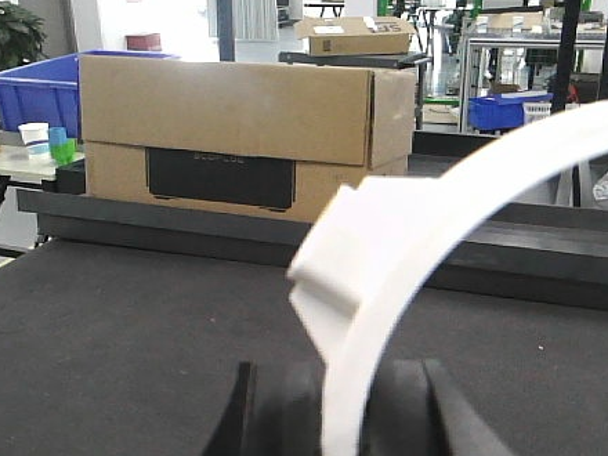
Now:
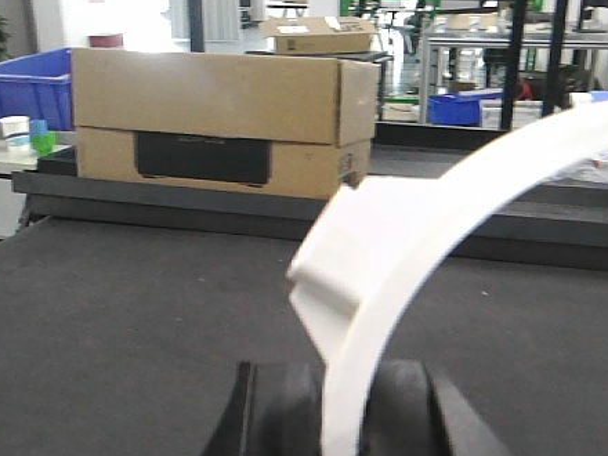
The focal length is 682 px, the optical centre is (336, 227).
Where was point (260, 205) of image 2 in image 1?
[283, 232]
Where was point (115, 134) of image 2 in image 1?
[125, 150]
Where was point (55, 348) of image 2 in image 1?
[41, 405]
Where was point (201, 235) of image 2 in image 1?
[217, 263]
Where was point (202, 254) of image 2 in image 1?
[217, 287]
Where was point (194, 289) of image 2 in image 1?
[204, 331]
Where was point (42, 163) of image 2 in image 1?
[60, 174]
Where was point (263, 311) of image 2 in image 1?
[280, 362]
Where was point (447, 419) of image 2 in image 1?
on the gripper
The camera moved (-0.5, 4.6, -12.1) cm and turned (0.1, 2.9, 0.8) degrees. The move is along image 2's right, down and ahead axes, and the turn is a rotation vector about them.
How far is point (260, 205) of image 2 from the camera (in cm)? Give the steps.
In image 1: (283, 232)
Lens distortion: small
Corrected for the turn = (283, 232) rotated by (-0.1, -2.9, -0.8) degrees = (248, 234)
Shift in y = 234 - 205 = 29 px
Pixels from centre = 234 - 227 = 7 px
Depth = (focal length * move down - pixels from centre * move ahead) / shift = (682 * 4.6 - 7 * (-12.1)) / 29 = (3137.2 - (-84.7)) / 29 = 3221.9 / 29 = 111.1 cm
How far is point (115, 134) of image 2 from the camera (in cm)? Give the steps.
In image 1: (125, 150)
Lens distortion: small
Corrected for the turn = (125, 150) rotated by (-0.1, -2.9, -0.8) degrees = (86, 153)
Shift in x = 86 - 115 = -29 px
Pixels from centre = 86 - 336 = -250 px
Depth = (focal length * move right - pixels from centre * move ahead) / shift = (682 * (-0.5) - (-250) * (-12.1)) / (-29) = (-341 - 3025) / (-29) = -3366 / (-29) = 116.1 cm
